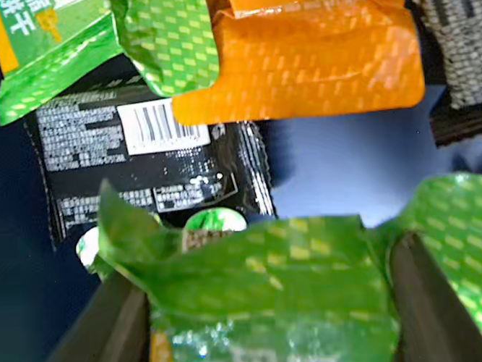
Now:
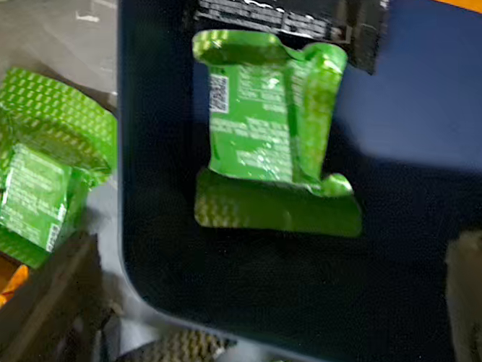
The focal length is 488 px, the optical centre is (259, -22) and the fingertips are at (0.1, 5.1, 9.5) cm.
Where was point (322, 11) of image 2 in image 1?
[191, 172]
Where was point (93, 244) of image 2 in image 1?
out of view
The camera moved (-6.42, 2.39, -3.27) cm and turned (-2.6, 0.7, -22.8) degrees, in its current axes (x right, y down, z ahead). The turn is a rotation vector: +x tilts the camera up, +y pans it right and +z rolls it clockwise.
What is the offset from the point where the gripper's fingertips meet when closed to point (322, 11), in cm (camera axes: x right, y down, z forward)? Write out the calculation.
Same point in image 1: (191, 172)
Lens distortion: small
With the camera's turn undone = (191, 172) rotated by (2.6, -0.7, 22.8) degrees = (121, 106)
Parallax in x = 121 - 322 = -201 px
Pixels from centre = 121 - 259 = -138 px
Depth = (focal length * move right - pixels from centre * move ahead) / parallax = (488 * (-6.42) - (-138) * (-3.27)) / (-201) = (-3132.96 - 451.26) / (-201) = -3584.22 / (-201) = 17.8 cm
Right of the camera = (x - centre x) * depth / focal length = (322 - 259) * 17.8 / 488 = 2.3 cm
Down from the camera = (y - centre y) * depth / focal length = (11 - (-22)) * 17.8 / 488 = 1.2 cm
From the fingertips = (right, down, depth) - fingertips = (2.3, 1.2, 17.8) - (0.1, 5.1, 9.5) = (2.2, -3.9, 8.3) cm
Between the fingers? no
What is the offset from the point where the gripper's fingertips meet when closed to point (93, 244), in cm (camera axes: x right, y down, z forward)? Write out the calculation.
Same point in image 1: out of view, so can't triangulate
Depth by eye ~ 8.8 cm
Right of the camera ~ -3.0 cm
Down from the camera ~ 4.4 cm
From the fingertips = (right, down, depth) - fingertips = (-3.0, 4.4, 8.8) - (0.1, 5.1, 9.5) = (-3.1, -0.7, -0.7) cm
Between the fingers? maybe
